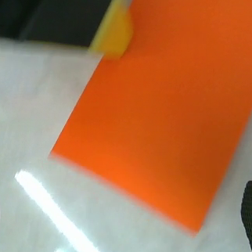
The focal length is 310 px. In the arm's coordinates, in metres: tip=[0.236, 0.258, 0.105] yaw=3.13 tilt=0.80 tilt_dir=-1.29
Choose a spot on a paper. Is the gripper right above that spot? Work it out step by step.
Paper: at (196, 81)
Where the gripper would land: (165, 187)
Offset right in the image ≈ 0.023 m
Offset up in the image ≈ 0.063 m
Image right, in the arm's axes = (cos(yaw), sin(yaw)) = (cos(3.13), sin(3.13)) = (-1.000, 0.012)
Image up, in the arm's axes = (-sin(yaw), cos(yaw)) = (-0.012, -1.000)
Move = offset right × image right + offset up × image up = 0.023 × (-1.000, 0.012) + 0.063 × (-0.012, -1.000) = (-0.024, -0.063) m
Target = tip + move = (0.236, 0.258) + (-0.024, -0.063) = (0.212, 0.195) m
Length of the move = √((-0.024)² + (-0.063)²) = 0.067 m
Lined up (within 0.02 m)? 0.067 ≥ 0.02, so no
